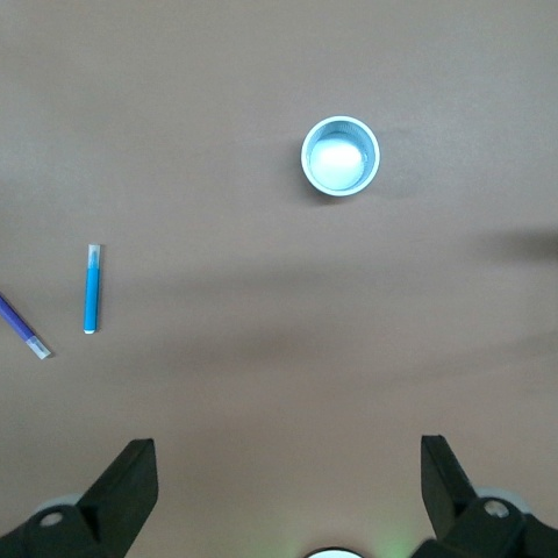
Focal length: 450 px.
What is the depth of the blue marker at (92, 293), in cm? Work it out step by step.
True size ≈ 12.9 cm
Opposite edges: (90, 333), (95, 245)
Size in the image = √((95 − 90)² + (333 − 245)²) = 88 px
Depth = focal length × true size / size in the image = 450 × 12.9 / 88 = 66.0 cm
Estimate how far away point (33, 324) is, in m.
0.66
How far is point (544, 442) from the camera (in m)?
0.68
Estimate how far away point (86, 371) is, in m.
0.68
